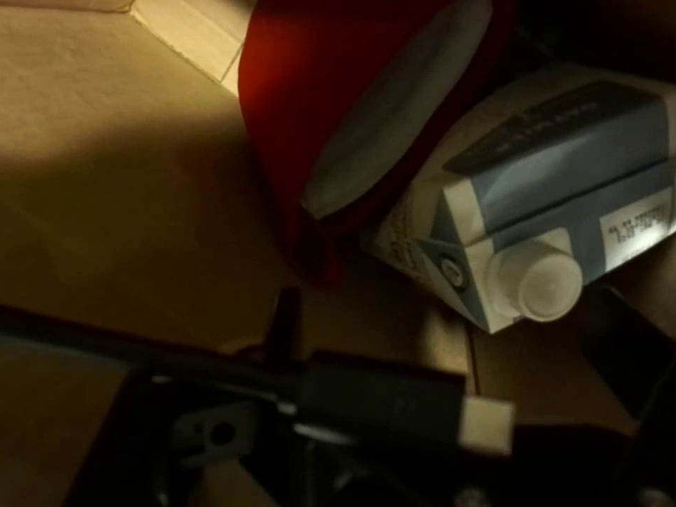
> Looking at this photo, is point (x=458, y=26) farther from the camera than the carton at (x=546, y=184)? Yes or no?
Yes
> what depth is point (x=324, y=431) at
~8.7 centimetres
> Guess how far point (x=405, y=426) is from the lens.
~8.7 centimetres
